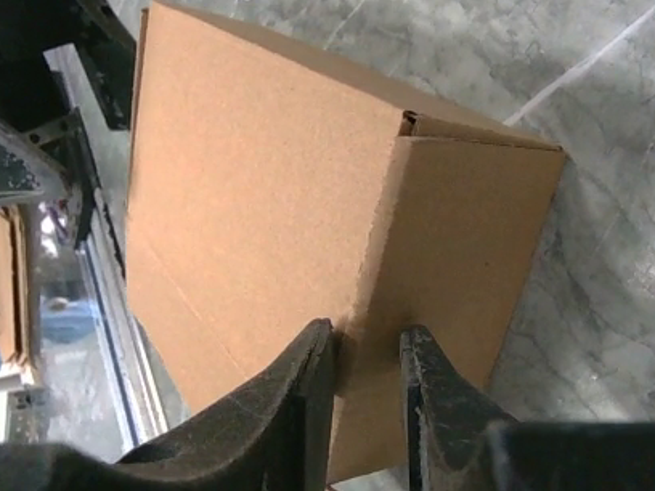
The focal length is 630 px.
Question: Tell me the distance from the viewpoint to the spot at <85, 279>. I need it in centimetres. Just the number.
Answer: 60.3

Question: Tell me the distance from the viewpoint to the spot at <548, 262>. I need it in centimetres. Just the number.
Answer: 15.7

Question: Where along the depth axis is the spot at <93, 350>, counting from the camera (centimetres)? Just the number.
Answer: 59.1

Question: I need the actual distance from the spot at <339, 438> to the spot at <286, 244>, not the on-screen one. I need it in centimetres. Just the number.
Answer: 5.0

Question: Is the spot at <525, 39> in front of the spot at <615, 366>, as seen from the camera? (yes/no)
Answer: no

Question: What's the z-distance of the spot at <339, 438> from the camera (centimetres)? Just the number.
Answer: 15.2

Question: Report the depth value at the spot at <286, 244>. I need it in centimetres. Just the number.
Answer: 16.5

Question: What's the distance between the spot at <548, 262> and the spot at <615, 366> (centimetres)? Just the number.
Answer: 3.1

